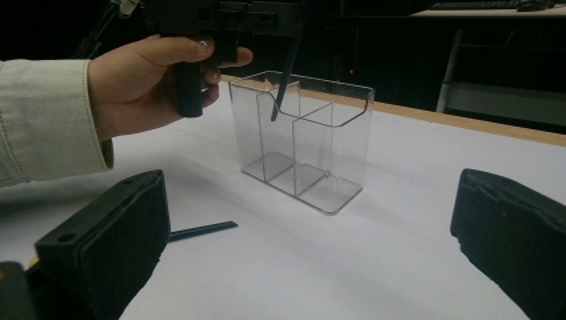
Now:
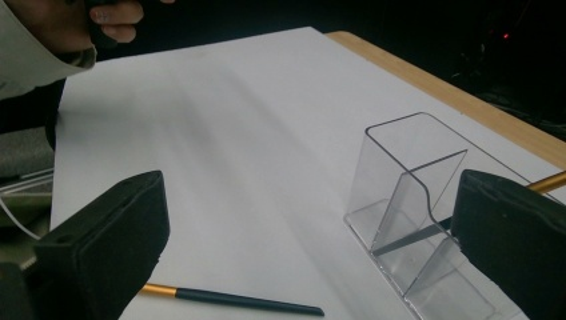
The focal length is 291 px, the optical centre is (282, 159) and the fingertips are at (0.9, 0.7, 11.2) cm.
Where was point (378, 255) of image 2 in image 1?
[270, 179]
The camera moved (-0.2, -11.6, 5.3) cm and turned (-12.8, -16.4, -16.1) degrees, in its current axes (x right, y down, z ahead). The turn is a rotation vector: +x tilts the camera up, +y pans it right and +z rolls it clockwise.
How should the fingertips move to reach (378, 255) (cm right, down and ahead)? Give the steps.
In image 1: (270, 179)
Lens distortion: small
Corrected for the turn = (270, 179) rotated by (12.8, 16.4, 16.1) degrees = (358, 121)
Parallax in y = 121 - 255 = -134 px
Pixels from centre = 121 - 159 = -38 px
Depth = (focal length * move down - pixels from centre * move ahead) / parallax = (291 * (-11.6) - (-38) * 5.3) / (-134) = (-3375.6 - (-201.4)) / (-134) = -3174.2 / (-134) = 23.7 cm
Right of the camera = (x - centre x) * depth / focal length = (378 - 282) * 23.7 / 291 = 7.8 cm
Down from the camera = (y - centre y) * depth / focal length = (255 - 159) * 23.7 / 291 = 7.8 cm
From the fingertips = (right, down, depth) - fingertips = (7.8, 7.8, 23.7) - (0.9, 0.7, 11.2) = (6.9, 7.1, 12.5) cm
If I closed now, would that point be between the fingertips? no
